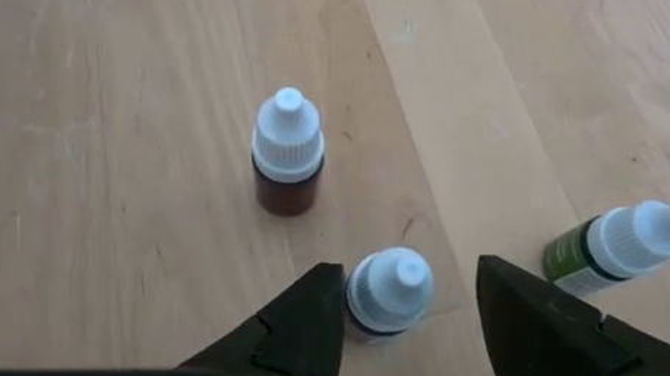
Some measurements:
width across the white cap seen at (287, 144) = 15 millimetres
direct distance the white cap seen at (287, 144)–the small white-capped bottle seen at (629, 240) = 84 millimetres
